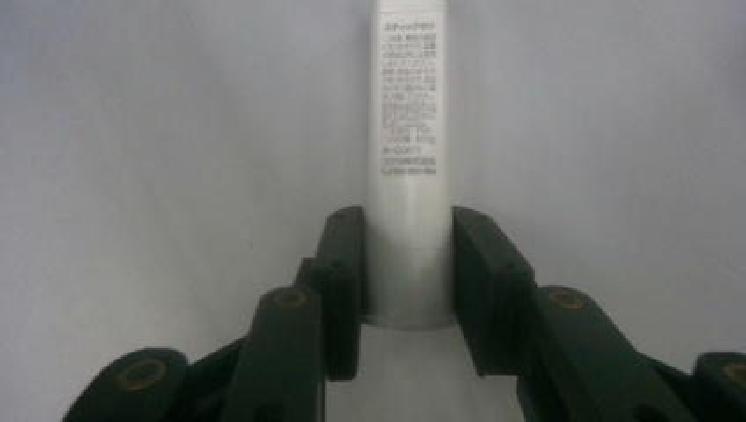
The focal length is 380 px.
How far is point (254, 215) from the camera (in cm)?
11.7
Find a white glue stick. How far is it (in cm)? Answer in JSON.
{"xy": [407, 292], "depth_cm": 7.6}
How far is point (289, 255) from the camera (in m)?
0.12
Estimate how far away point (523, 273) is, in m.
0.07
